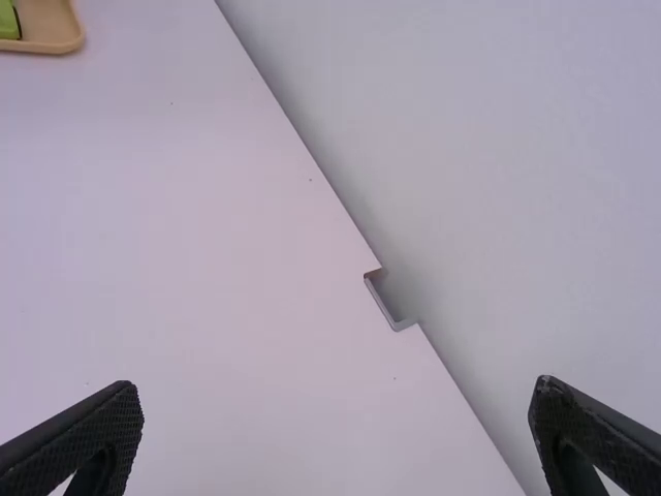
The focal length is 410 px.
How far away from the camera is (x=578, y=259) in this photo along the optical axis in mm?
288

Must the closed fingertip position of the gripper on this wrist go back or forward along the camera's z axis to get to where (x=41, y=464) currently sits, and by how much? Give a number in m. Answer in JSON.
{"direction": "back", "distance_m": 0.030}

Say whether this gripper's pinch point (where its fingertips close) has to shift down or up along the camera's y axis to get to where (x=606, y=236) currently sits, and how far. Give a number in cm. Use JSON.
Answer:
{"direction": "up", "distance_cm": 4.6}

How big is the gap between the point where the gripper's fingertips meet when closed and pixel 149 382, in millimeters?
219

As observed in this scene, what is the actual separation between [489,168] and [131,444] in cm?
31.6

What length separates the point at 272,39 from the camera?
533 millimetres

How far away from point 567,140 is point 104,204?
355 mm

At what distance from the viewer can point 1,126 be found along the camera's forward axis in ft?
1.087

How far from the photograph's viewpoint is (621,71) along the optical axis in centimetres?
24.8

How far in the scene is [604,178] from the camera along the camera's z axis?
266 millimetres

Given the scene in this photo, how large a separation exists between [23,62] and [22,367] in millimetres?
300

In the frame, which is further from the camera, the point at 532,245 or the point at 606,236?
the point at 532,245

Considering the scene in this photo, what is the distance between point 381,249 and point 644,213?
0.240 metres

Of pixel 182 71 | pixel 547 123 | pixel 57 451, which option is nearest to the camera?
pixel 57 451

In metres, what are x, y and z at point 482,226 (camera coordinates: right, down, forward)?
(0.129, -0.022, 0.344)

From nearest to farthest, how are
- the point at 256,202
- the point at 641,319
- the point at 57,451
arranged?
the point at 57,451 < the point at 641,319 < the point at 256,202

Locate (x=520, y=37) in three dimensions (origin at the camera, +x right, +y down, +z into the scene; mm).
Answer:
(137, -156, 291)

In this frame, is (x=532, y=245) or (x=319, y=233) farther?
(x=319, y=233)

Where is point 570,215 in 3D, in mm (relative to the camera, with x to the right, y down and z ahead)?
(170, -27, 287)

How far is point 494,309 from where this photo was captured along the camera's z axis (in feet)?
1.149

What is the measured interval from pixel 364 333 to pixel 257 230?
136 mm

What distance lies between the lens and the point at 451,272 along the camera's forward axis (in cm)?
37.8

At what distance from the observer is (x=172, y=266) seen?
323 mm

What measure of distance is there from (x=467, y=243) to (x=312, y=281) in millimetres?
143

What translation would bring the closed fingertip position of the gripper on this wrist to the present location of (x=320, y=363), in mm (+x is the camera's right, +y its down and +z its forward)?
(-10, 55, 234)

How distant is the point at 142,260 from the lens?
31.6 centimetres

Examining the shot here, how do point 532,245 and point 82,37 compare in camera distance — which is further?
point 82,37
